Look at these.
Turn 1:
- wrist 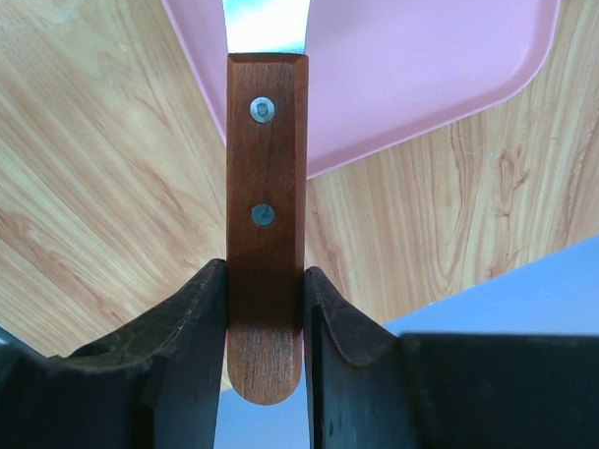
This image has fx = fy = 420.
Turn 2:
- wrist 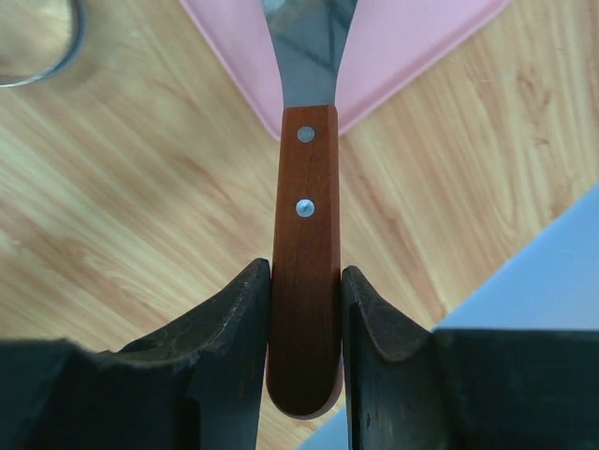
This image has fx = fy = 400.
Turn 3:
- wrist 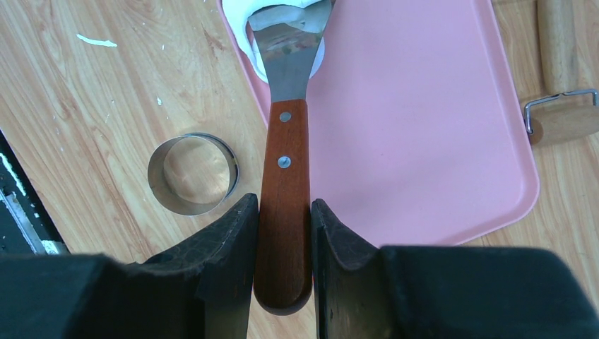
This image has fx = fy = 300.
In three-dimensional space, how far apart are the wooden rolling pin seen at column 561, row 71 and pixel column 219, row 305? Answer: 335 mm.
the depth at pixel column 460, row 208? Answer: 295 mm.
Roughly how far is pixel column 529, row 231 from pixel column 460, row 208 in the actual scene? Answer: 80 mm.
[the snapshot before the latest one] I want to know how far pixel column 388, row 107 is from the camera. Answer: 295 mm.
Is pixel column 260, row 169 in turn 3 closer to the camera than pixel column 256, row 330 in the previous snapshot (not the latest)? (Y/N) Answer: N.
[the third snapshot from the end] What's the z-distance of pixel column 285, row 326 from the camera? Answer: 135 mm.
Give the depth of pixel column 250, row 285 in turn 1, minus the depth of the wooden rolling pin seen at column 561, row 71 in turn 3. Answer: -130 mm.
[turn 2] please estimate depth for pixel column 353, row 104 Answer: 282 mm.
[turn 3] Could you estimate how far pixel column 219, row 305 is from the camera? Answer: 82 mm.
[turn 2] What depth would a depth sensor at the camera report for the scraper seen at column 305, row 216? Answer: 144 mm.
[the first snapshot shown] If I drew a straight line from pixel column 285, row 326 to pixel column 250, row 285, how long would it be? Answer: 17 mm.
